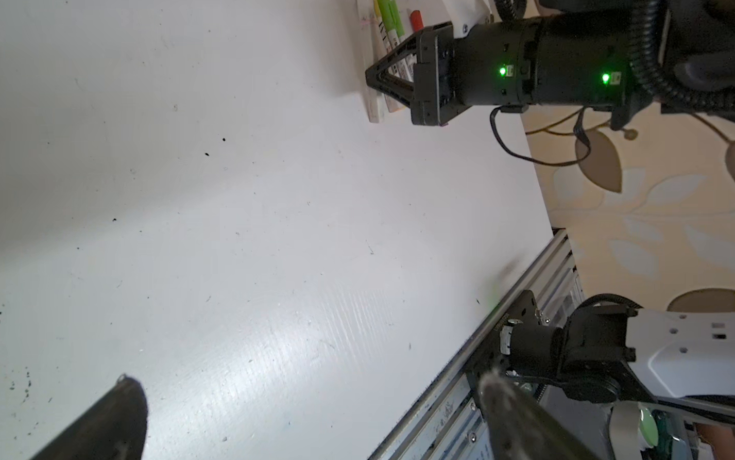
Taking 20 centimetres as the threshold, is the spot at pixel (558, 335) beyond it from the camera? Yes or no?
Yes
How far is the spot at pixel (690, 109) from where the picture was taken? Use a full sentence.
The spot at pixel (690, 109) appears at a camera distance of 20.7 centimetres.
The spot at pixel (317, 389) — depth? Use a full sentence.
In camera coordinates, the spot at pixel (317, 389) has a depth of 29.9 centimetres.
